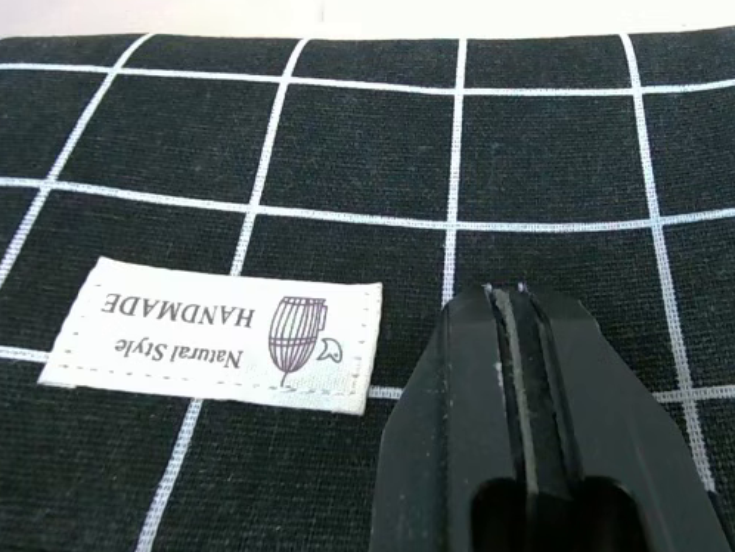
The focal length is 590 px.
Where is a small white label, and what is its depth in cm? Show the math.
Pixel: (149, 331)
Edges: (65, 320), (374, 349)
Apparent size = sqrt((374 - 65)^2 + (349 - 320)^2) = 310 px
Physical size ≈ 5.5 cm
Depth = focal length * physical size / apparent size = 590 * 5.5 / 310 = 10.5 cm
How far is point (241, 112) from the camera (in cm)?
12.9
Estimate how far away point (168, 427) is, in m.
0.090
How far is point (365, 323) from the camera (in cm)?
10.0
